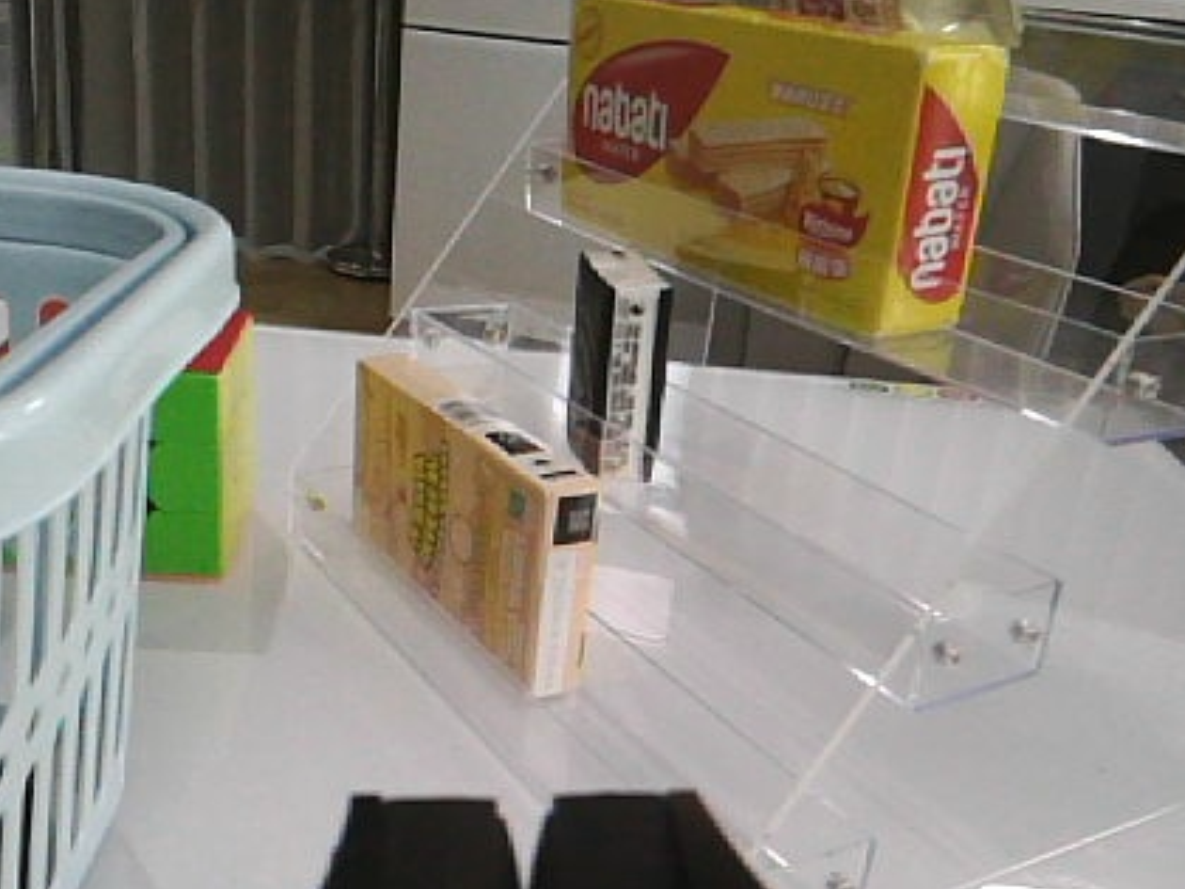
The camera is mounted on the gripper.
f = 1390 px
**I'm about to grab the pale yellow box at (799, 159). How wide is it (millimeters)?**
About 92 millimeters.

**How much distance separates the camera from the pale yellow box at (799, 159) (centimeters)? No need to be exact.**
About 47 centimeters.

